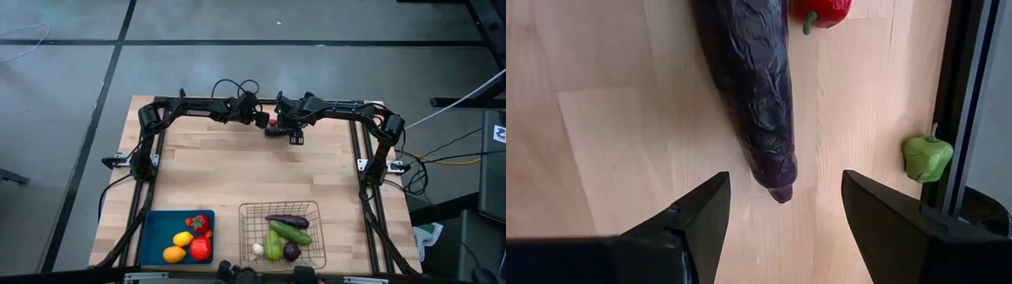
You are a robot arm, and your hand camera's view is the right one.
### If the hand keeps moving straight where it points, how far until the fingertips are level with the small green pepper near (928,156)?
6.5 cm forward.

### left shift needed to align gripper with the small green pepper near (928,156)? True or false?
false

